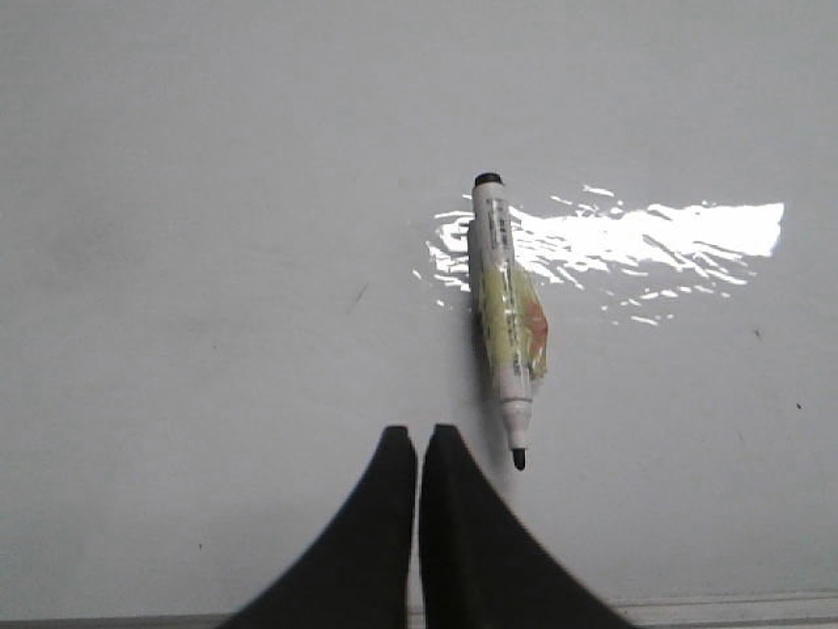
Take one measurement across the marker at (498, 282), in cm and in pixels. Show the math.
Actual size ≈ 12.7 cm
Endpoints: (487, 173), (517, 467)
Size in pixels = √((517 - 487)² + (467 - 173)²) = 296 px
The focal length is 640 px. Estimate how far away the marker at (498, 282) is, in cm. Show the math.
Depth = focal length · actual size / size in pixels = 640 · 12.7 / 296 = 27.5 cm
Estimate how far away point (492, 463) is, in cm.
26.9
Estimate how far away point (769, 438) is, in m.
0.276
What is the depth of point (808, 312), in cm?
30.0
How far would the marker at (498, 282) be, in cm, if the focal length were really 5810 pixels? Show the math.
Depth = focal length · actual size / size in pixels = 5810 · 12.7 / 296 = 249.3 cm
